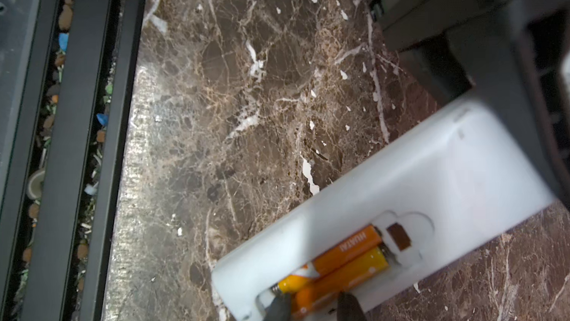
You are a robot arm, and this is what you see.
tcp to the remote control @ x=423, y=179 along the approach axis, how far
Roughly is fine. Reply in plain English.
I'd say 12 millimetres.
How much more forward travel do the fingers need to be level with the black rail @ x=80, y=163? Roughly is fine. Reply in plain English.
94 millimetres forward.
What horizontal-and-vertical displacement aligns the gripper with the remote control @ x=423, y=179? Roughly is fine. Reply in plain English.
The move is 38 millimetres to the right and 44 millimetres up.
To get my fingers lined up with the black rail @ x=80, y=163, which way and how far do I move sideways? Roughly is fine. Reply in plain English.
My estimate is 154 millimetres to the left.
